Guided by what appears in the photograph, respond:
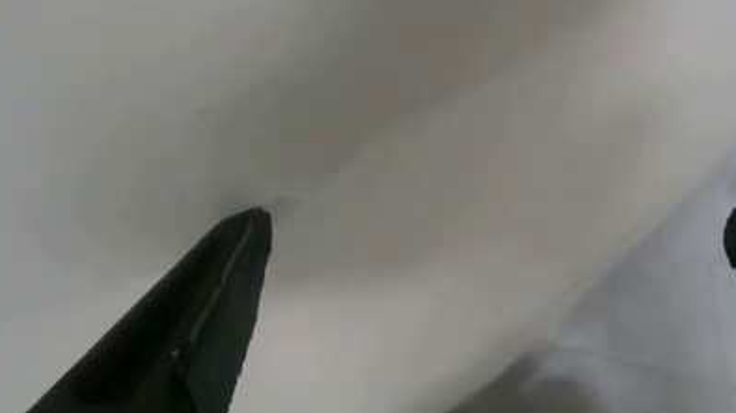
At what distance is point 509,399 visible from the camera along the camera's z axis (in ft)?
2.192

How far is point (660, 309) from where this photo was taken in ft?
1.993

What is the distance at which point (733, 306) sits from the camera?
575 millimetres

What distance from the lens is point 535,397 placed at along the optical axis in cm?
65.3

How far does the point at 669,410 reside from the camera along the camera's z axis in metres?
0.585

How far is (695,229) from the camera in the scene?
0.606m

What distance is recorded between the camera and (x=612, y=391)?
24.23 inches
